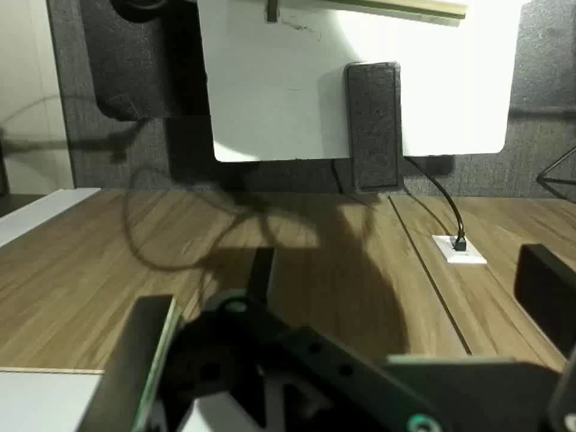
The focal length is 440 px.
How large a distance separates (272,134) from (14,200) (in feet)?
4.299

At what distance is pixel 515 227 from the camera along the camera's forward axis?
114.3 cm

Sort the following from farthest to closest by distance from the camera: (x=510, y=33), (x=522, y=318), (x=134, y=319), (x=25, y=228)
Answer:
(x=25, y=228) > (x=522, y=318) > (x=510, y=33) > (x=134, y=319)

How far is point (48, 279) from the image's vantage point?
2.959 ft

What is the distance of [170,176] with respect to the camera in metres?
1.505

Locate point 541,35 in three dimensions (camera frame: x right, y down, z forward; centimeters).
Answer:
(26.6, -19.0, 44.5)

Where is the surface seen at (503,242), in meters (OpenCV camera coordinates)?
(0.527, 0.065, 1.040)

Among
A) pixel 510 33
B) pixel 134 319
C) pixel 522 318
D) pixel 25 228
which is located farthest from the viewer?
pixel 25 228

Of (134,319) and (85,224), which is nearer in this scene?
(134,319)

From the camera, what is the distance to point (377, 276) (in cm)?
88.5

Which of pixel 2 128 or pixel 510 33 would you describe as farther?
pixel 2 128

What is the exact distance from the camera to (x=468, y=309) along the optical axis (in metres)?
0.759

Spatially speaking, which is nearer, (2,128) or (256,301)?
(256,301)

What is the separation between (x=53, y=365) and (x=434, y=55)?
634 mm

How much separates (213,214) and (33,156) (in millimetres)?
687

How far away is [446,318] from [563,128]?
940mm

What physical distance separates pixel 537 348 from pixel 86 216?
1.135 metres

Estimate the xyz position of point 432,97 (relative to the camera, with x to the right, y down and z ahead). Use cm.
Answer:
(14.4, -11.8, 43.0)

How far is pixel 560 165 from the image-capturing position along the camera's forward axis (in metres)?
1.345

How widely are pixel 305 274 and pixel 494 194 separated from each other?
33.05 inches

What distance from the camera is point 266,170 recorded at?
1.460 meters

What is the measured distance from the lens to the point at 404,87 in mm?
430

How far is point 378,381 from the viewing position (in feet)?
0.256
